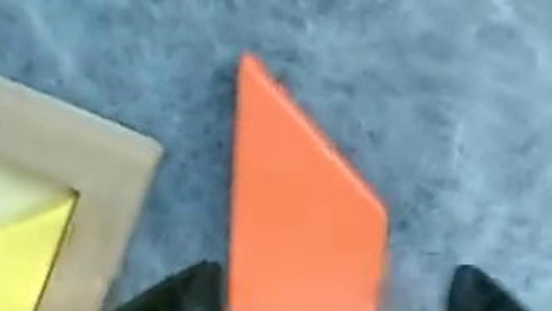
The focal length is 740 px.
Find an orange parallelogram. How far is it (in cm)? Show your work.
Location: (309, 224)
Opposite edges: (230, 254), (384, 261)
Apparent size = √((384 - 230)² + (261 - 254)²) = 154 px
Real size ≈ 2.6 cm
Distance from the camera = focal length · real size / apparent size = 740 · 2.6 / 154 = 12.5 cm
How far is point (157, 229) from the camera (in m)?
0.13
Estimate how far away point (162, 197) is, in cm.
13.0
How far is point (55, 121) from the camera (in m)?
0.12
